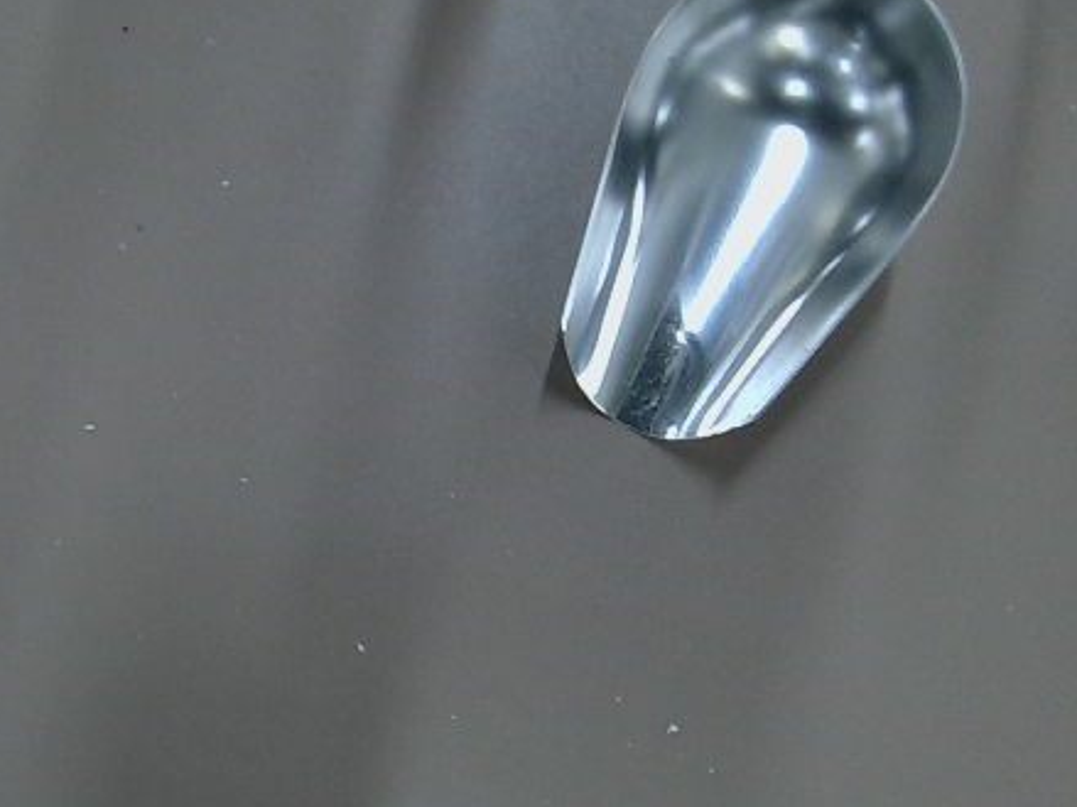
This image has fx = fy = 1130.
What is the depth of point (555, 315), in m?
0.379
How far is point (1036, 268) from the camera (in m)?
0.372
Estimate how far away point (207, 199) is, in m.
0.389
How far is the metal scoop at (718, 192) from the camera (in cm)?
35.0
